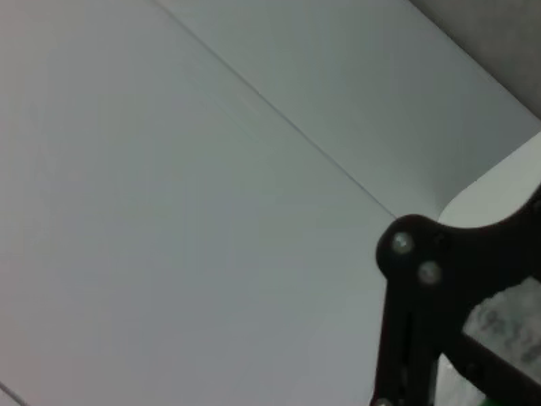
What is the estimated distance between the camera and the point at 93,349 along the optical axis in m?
0.49

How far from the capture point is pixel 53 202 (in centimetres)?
52.5

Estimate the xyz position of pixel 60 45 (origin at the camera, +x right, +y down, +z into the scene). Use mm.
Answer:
(-149, -112, 584)

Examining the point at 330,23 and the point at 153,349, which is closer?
the point at 153,349

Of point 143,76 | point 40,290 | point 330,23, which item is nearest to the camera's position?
point 40,290

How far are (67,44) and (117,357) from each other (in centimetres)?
23.1

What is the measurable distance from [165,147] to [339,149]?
0.18 meters

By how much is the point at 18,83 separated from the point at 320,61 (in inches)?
11.54

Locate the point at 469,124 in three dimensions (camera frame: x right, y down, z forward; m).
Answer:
(0.201, -0.079, 0.842)

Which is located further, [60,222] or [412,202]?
[412,202]

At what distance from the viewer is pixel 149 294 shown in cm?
53.3

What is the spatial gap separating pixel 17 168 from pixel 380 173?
331 millimetres

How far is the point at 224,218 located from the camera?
1.958ft

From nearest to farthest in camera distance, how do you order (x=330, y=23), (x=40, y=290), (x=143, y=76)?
(x=40, y=290)
(x=143, y=76)
(x=330, y=23)

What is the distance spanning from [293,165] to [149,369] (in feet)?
0.73

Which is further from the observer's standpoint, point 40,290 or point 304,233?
point 304,233

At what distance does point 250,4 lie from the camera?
0.72 metres

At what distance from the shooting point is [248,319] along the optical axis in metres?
0.57

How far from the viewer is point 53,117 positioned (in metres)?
0.55

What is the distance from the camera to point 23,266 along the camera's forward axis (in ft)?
1.62

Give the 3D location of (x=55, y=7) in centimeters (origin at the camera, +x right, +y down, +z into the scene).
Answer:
(-15.7, -14.3, 59.8)

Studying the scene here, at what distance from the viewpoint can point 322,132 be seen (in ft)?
2.31

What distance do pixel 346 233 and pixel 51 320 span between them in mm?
259
